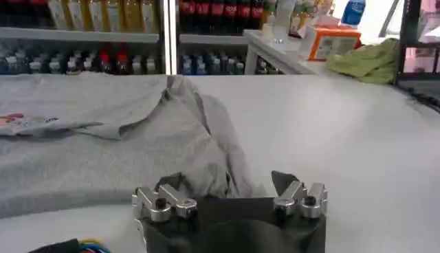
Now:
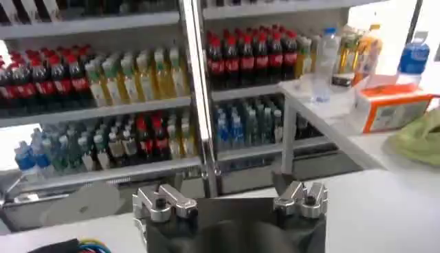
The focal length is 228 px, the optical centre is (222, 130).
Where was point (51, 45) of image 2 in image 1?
out of view
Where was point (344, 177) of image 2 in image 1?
[289, 75]
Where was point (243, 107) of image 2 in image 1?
[209, 56]
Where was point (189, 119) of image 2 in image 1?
[155, 59]
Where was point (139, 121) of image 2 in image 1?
[102, 54]
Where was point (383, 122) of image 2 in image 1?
[324, 51]
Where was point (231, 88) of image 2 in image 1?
[199, 32]
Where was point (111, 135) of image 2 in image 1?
[69, 63]
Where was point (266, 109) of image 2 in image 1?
[230, 60]
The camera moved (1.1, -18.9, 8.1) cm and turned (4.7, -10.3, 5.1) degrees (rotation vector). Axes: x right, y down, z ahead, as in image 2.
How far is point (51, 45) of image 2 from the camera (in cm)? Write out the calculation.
Match in image 1: out of view, so can't triangulate
Depth by eye ≈ 117.5 cm
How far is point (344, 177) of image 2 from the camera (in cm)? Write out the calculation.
Match in image 1: (289, 75)
Lens distortion: small
Without the rotation = (289, 75) rotated by (-4.7, 10.3, -5.1) degrees = (330, 83)
Disparity in y = 83 - 177 = -94 px
Pixels from centre = 83 - 130 = -47 px
Depth = (focal length × move down - pixels from centre × move ahead) / disparity = (228 × (-18.9) - (-47) × 8.1) / (-94) = (-4309.2 - (-380.7)) / (-94) = -3928.5 / (-94) = 41.8 cm
